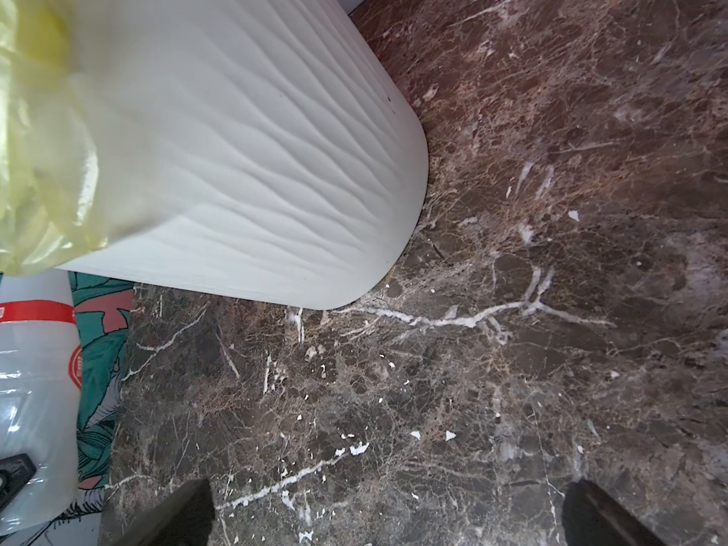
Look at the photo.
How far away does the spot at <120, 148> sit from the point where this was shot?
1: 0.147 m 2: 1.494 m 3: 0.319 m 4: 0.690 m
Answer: 1
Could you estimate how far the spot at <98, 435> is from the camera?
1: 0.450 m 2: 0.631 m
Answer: 2
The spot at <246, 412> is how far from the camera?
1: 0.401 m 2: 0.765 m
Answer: 1
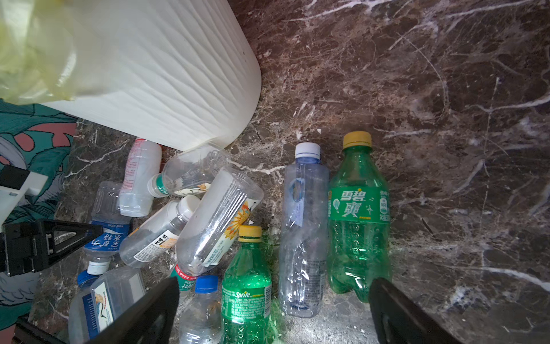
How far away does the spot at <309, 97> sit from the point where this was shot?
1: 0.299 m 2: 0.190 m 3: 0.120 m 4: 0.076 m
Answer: 1
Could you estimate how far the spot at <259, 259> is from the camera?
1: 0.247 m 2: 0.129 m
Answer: 1
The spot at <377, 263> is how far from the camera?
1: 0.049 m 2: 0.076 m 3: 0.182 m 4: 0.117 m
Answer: 3
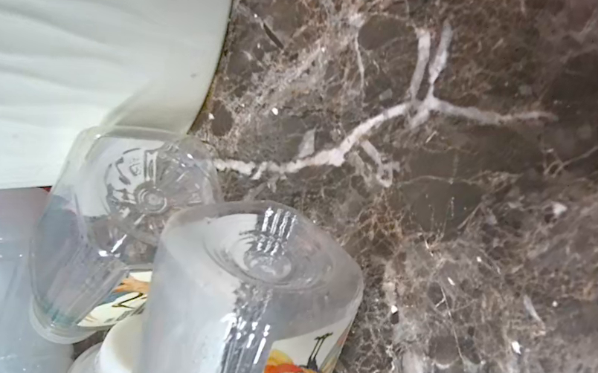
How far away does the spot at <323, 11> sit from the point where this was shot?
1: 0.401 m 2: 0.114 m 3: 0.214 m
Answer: 3
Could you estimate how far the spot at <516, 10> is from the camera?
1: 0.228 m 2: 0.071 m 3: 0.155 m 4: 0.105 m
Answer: 3
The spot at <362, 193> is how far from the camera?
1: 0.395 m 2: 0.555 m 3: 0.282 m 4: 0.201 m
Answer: 4
